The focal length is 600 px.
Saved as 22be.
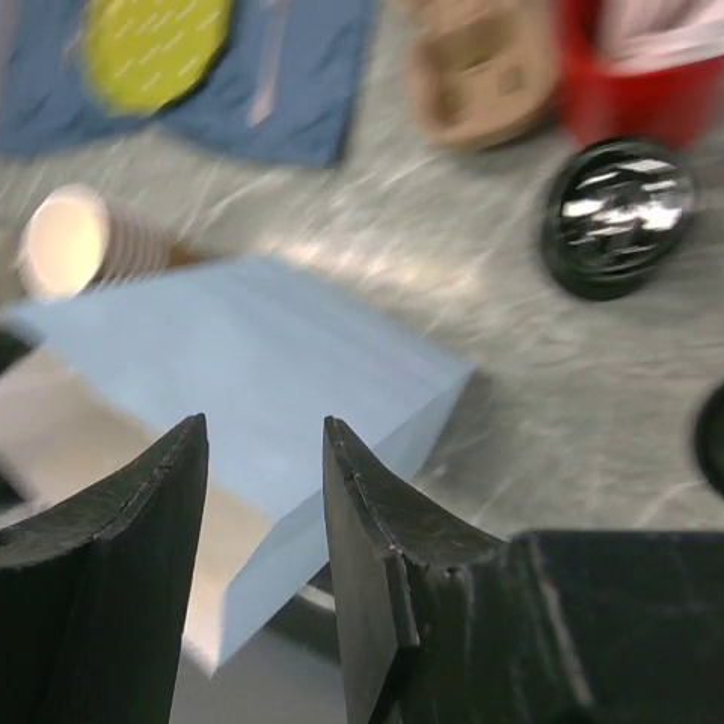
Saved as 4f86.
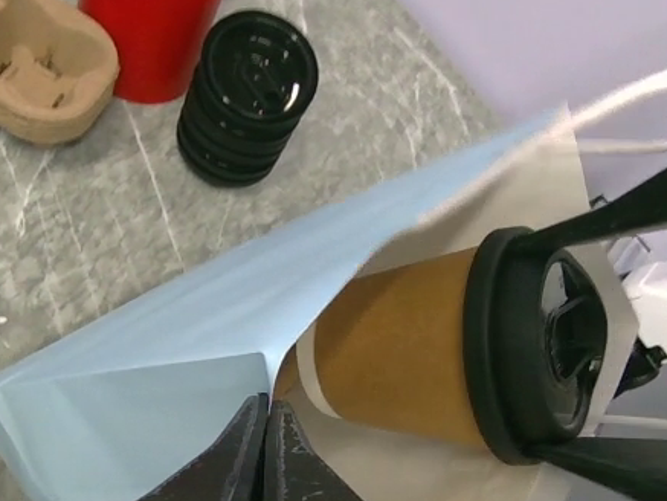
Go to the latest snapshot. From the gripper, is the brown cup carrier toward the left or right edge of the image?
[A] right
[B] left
[B] left
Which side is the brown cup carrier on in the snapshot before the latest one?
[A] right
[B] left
[A] right
